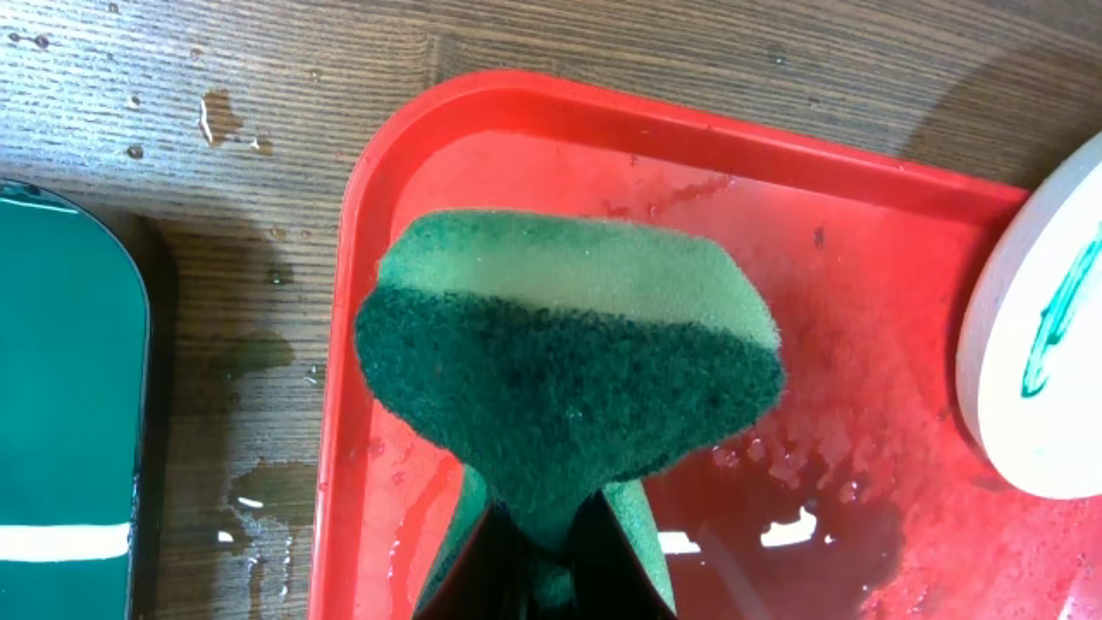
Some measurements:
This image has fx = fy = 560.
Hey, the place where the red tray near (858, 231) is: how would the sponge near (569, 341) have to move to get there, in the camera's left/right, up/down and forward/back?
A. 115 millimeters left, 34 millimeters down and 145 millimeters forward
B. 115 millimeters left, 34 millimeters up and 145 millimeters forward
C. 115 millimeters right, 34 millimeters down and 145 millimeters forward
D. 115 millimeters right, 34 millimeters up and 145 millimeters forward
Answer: D.
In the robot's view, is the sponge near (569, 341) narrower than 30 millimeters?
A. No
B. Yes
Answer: A.
